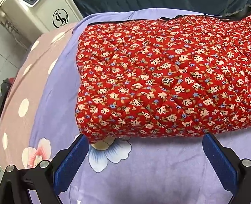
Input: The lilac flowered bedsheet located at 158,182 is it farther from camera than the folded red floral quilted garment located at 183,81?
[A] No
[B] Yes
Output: [B] Yes
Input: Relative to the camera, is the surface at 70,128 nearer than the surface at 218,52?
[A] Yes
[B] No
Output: [B] No
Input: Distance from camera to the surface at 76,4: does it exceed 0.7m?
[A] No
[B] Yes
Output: [B] Yes
